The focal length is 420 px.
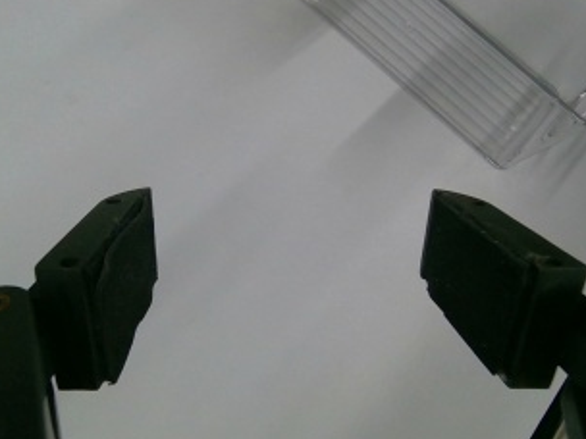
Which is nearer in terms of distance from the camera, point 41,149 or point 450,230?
point 450,230

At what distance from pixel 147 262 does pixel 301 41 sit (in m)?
0.26

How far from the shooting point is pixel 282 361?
9.63 inches

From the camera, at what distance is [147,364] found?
227 millimetres

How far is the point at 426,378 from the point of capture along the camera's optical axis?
0.26 meters

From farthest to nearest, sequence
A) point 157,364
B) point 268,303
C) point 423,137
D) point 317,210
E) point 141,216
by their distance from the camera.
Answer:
point 423,137 > point 317,210 > point 268,303 > point 157,364 > point 141,216

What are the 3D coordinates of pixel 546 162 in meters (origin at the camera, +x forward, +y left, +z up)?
(0.326, -0.190, 0.043)

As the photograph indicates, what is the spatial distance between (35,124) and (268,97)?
152 millimetres

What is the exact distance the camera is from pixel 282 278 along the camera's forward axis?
0.26 meters

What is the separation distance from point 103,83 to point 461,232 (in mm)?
254

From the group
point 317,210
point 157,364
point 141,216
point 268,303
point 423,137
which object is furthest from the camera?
point 423,137

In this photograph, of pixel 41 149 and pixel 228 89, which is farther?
pixel 228 89

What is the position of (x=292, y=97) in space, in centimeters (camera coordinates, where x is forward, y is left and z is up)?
(29.4, 0.1, 8.6)

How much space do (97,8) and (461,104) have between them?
0.895 ft

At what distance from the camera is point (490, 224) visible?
0.09 metres

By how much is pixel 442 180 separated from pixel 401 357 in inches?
4.94

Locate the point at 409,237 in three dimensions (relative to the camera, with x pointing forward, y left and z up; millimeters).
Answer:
(284, -77, -12)

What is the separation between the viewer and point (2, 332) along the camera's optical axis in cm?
6.0

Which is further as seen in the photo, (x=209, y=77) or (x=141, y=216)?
(x=209, y=77)

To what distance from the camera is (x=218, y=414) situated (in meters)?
0.23

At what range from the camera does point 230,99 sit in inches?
11.12

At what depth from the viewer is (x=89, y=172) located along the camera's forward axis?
24.8 cm

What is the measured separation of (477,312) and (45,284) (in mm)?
82
